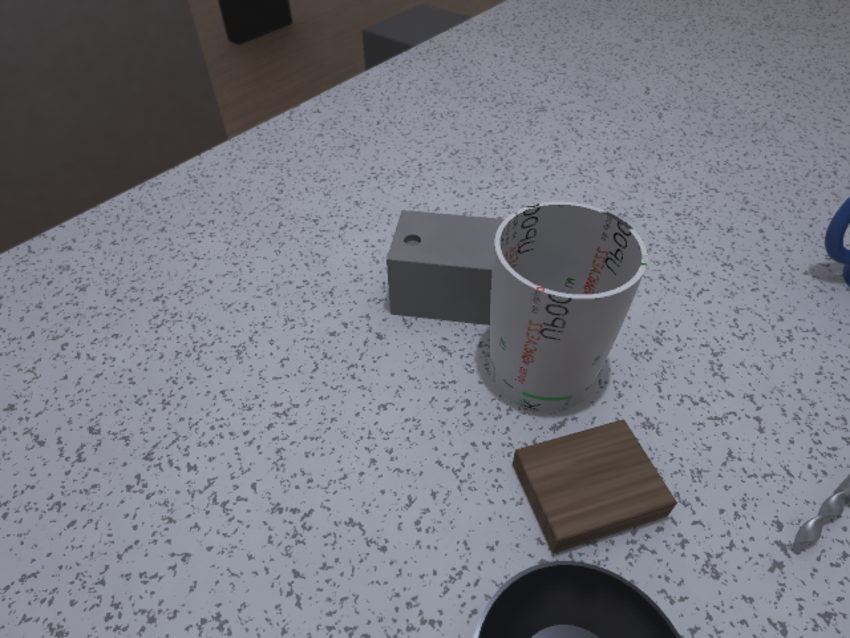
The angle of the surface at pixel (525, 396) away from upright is 6 deg.
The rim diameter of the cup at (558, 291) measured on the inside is 6.7 centimeters.
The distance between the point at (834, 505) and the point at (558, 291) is 17.2 centimeters.
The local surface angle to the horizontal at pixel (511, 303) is 88 deg.
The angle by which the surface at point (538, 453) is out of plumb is 90 deg.
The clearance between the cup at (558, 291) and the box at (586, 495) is 2.1 centimeters.
